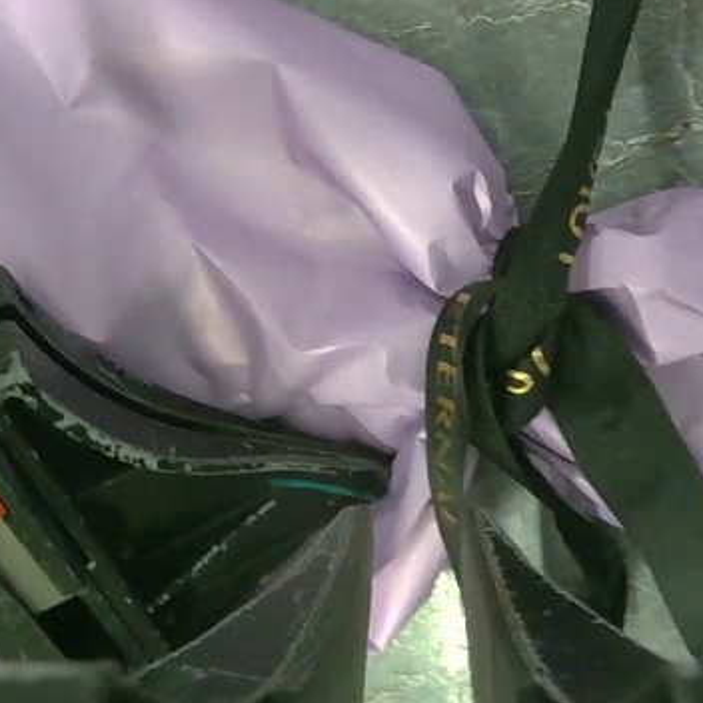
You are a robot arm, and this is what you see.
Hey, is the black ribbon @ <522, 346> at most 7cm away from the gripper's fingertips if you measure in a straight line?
Yes

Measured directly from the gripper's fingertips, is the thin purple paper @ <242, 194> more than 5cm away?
Yes

